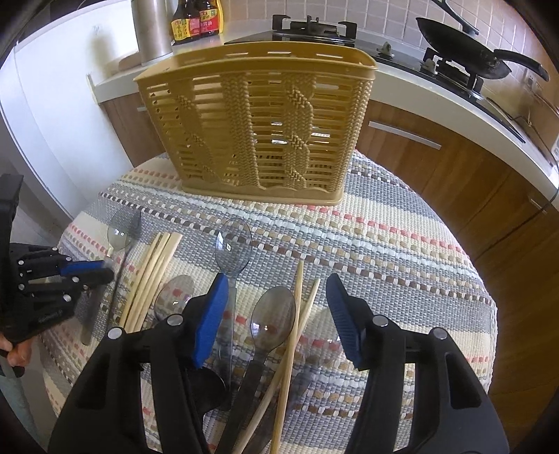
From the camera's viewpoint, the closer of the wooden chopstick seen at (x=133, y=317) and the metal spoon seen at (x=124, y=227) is the wooden chopstick.
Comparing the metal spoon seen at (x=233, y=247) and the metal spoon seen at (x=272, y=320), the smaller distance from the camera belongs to the metal spoon seen at (x=272, y=320).
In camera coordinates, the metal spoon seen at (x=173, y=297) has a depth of 0.168 meters.
